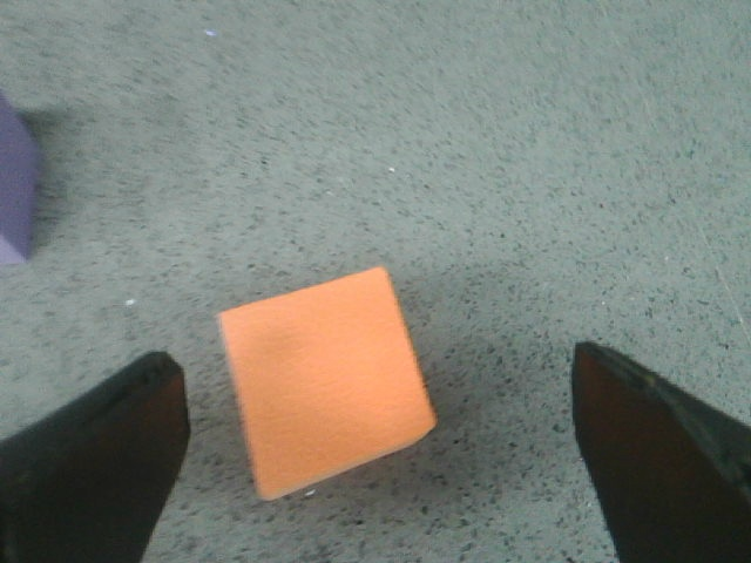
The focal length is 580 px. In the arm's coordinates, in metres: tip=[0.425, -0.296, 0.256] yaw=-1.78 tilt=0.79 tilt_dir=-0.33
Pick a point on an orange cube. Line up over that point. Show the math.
Orange cube: at (332, 395)
Where the gripper would land: (343, 452)
Error right in the image: about -0.004 m
Error up in the image: about 0.015 m
Image right, in the arm's axes = (cos(yaw), sin(yaw)) = (cos(-1.78), sin(-1.78)) = (-0.208, -0.978)
Image up, in the arm's axes = (-sin(yaw), cos(yaw)) = (0.978, -0.208)
Move = error right * image right + error up * image up = -0.004 * (-0.208, -0.978) + 0.015 * (0.978, -0.208) = (0.016, 0.001) m
Target = tip + move = (0.425, -0.296) + (0.016, 0.001) = (0.441, -0.295) m
Length of the move = sqrt(0.016^2 + 0.001^2) = 0.016 m
Lined up to begin with (within 0.02 m)? 0.016 < 0.02, so yes
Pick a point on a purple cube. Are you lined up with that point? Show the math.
Purple cube: at (19, 155)
Where the gripper would land: (343, 452)
Error right in the image: about -0.136 m
Error up in the image: about 0.120 m
Image right, in the arm's axes = (cos(yaw), sin(yaw)) = (cos(-1.78), sin(-1.78)) = (-0.208, -0.978)
Image up, in the arm's axes = (-sin(yaw), cos(yaw)) = (0.978, -0.208)
Move = error right * image right + error up * image up = -0.136 * (-0.208, -0.978) + 0.120 * (0.978, -0.208) = (0.146, 0.108) m
Target = tip + move = (0.425, -0.296) + (0.146, 0.108) = (0.571, -0.188) m
Length of the move = sqrt(0.146^2 + 0.108^2) = 0.182 m
Lined up (within 0.02 m)? 0.182 >= 0.02, so no
